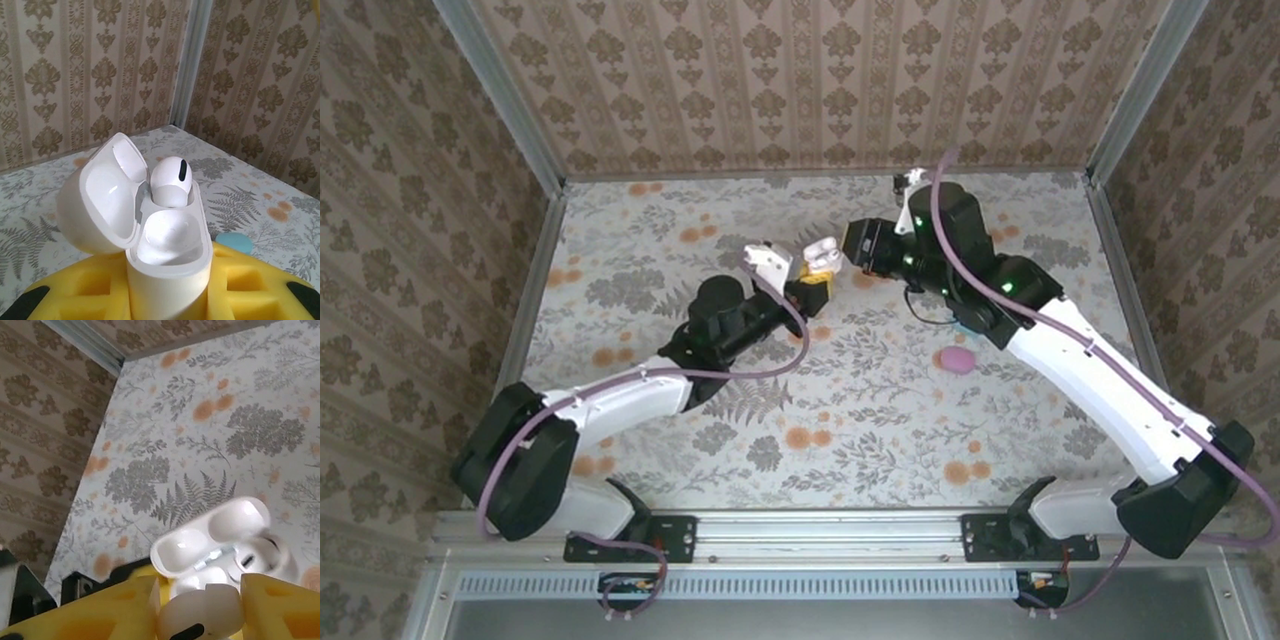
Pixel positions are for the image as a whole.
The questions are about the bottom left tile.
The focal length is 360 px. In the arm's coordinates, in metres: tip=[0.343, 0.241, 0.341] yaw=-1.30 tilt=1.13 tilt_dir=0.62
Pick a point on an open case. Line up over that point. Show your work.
Open case: at (211, 543)
Spot straight below the gripper: (200, 591)
Offset right in the image ≈ -0.035 m, after correcting for the viewing angle (in raw pixels, the point is right of the landing spot)
Offset up in the image ≈ 0.036 m
Image right, in the arm's axes = (cos(yaw), sin(yaw)) = (cos(-1.30), sin(-1.30)) = (0.267, -0.964)
Image up, in the arm's axes = (-sin(yaw), cos(yaw)) = (0.964, 0.267)
Move = offset right × image right + offset up × image up = -0.035 × (0.267, -0.964) + 0.036 × (0.964, 0.267) = (0.025, 0.043) m
Goal = tip + move = (0.343, 0.241) + (0.025, 0.043) = (0.368, 0.284) m
Distance to move = √(0.025² + 0.043²) = 0.050 m
Lined up to begin with (within 0.02 m)? 0.050 ≥ 0.02, so no
